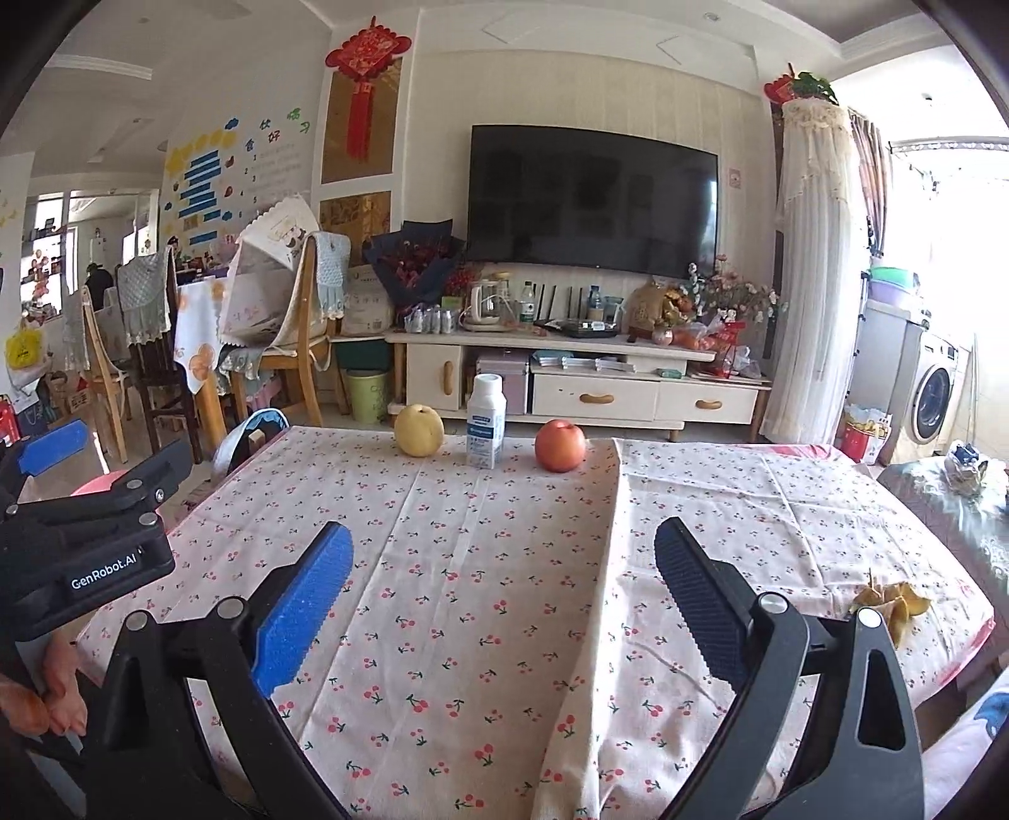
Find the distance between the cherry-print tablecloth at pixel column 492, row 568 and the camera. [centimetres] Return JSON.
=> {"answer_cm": 38.1}
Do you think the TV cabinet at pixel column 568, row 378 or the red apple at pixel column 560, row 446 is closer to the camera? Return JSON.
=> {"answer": "red apple"}
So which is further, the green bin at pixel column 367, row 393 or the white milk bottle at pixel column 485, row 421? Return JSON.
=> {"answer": "green bin"}
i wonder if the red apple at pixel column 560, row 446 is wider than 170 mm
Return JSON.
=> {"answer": false}
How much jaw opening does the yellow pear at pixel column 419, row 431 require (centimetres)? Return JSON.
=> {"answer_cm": 7.9}
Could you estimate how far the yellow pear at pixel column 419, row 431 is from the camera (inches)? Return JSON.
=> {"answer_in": 22.7}
